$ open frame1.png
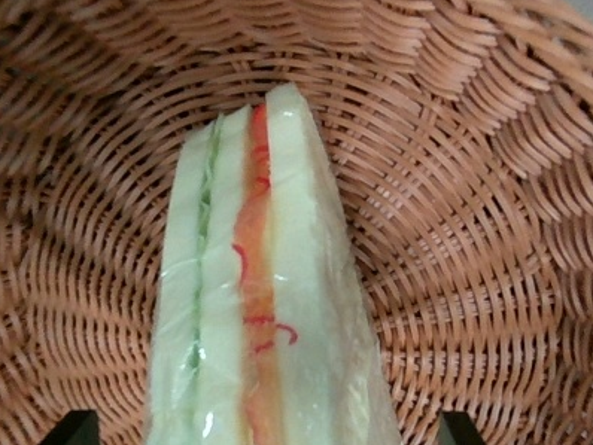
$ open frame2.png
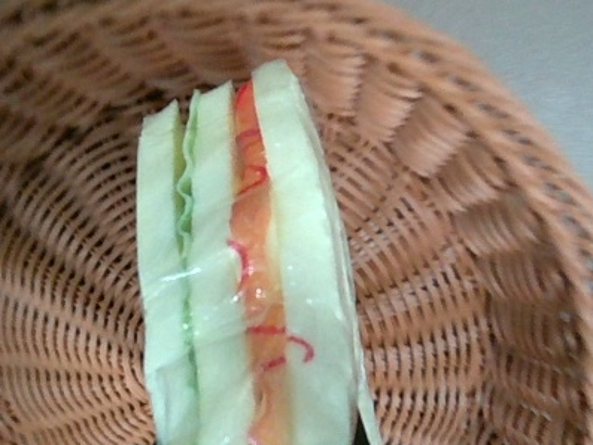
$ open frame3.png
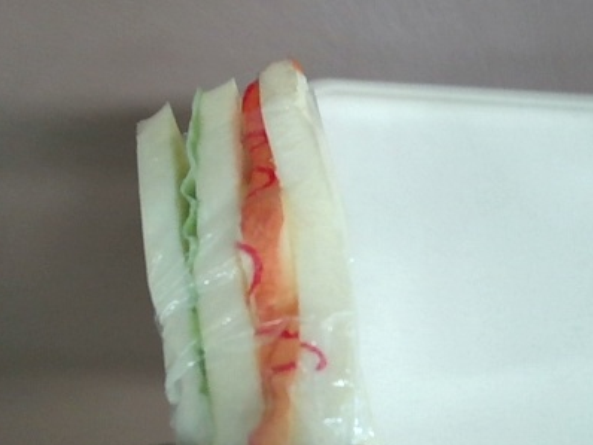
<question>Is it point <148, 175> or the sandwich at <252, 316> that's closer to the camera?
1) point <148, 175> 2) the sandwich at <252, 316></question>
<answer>2) the sandwich at <252, 316></answer>
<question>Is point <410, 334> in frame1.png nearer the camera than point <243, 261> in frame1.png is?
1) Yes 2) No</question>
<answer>2) No</answer>
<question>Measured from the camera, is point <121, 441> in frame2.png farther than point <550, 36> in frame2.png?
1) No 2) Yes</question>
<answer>2) Yes</answer>
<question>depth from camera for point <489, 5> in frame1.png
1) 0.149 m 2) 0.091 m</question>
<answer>1) 0.149 m</answer>
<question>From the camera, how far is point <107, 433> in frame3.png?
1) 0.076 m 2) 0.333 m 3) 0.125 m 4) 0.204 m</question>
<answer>2) 0.333 m</answer>
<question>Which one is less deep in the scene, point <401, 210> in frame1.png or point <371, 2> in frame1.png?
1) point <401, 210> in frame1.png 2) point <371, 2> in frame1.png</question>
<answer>2) point <371, 2> in frame1.png</answer>
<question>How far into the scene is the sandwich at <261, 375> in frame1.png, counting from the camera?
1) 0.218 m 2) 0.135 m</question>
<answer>2) 0.135 m</answer>
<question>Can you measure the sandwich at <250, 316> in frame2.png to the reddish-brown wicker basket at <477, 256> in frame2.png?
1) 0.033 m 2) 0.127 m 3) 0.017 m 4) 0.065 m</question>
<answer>2) 0.127 m</answer>
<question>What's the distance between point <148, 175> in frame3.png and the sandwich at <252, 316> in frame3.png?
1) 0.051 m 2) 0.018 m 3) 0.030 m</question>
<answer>1) 0.051 m</answer>
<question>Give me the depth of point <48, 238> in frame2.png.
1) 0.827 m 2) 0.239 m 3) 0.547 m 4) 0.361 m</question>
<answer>2) 0.239 m</answer>
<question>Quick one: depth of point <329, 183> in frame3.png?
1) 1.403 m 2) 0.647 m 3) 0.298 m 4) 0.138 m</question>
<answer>4) 0.138 m</answer>
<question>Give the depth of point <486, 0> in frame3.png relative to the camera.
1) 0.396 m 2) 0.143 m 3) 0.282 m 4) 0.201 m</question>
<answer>3) 0.282 m</answer>
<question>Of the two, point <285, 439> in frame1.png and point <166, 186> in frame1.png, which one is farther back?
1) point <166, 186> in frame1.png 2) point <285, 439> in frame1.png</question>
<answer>1) point <166, 186> in frame1.png</answer>
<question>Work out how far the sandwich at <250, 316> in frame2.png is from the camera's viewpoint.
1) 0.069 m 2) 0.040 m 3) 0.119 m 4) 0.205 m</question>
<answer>3) 0.119 m</answer>
